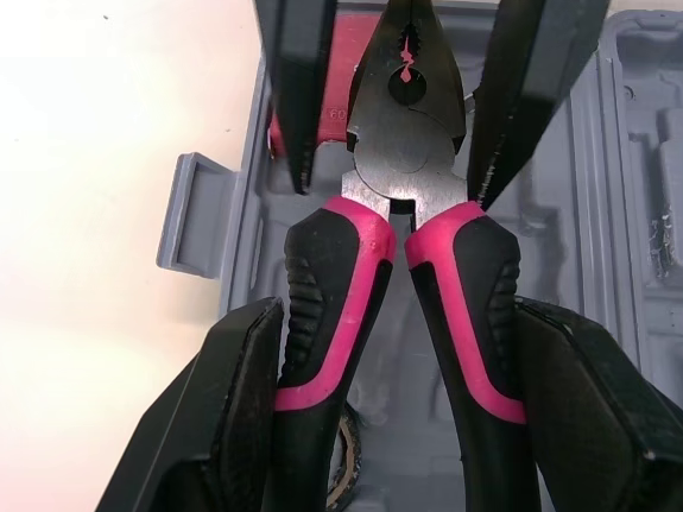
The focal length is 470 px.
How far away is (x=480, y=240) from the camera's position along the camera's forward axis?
0.087 metres

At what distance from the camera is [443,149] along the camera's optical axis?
0.106 meters

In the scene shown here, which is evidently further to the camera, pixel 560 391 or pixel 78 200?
pixel 78 200

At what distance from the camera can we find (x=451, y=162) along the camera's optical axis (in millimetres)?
105

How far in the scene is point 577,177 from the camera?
0.156 m

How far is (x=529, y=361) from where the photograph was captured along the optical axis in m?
0.084

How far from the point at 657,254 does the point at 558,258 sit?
0.035m

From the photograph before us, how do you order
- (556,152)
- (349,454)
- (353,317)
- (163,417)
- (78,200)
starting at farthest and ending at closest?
1. (78,200)
2. (556,152)
3. (349,454)
4. (353,317)
5. (163,417)

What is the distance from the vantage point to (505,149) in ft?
0.305

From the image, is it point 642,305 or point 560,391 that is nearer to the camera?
point 560,391

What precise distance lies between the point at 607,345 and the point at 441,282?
2.9 centimetres

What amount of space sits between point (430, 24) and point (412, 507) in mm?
138

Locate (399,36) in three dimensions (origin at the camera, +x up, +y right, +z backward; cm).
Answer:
(5.4, 1.4, -11.5)

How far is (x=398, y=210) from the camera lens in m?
0.107

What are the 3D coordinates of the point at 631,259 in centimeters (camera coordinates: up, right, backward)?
(-0.1, 9.2, -14.4)

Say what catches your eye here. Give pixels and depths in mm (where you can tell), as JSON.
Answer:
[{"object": "pliers", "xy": [405, 208], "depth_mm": 106}, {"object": "dark ring", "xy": [352, 457]}]

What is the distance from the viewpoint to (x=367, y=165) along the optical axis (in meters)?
0.106

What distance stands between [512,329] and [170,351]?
12.5 cm
